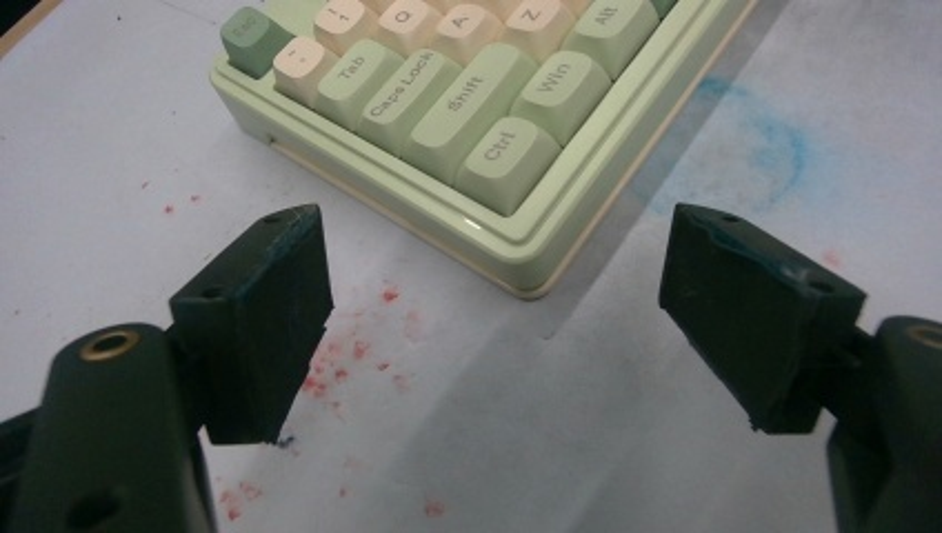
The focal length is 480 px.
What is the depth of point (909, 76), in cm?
12.3
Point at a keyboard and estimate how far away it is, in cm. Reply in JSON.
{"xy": [478, 112], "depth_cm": 12.2}
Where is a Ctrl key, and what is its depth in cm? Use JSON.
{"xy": [507, 161], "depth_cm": 11.4}
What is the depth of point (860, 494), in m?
0.062
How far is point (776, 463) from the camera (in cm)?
9.8
